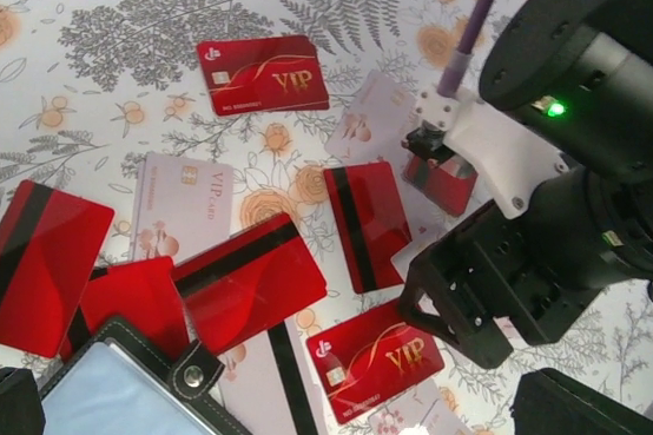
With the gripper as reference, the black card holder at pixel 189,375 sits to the left.
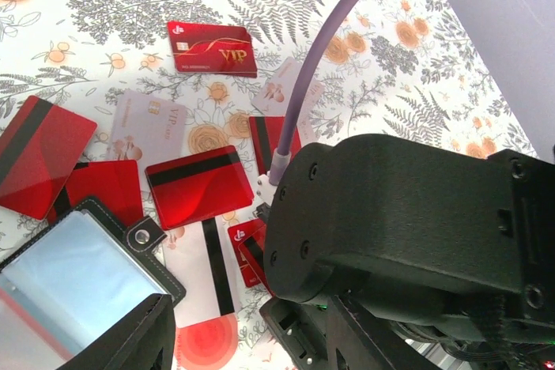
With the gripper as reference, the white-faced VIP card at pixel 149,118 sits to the left.
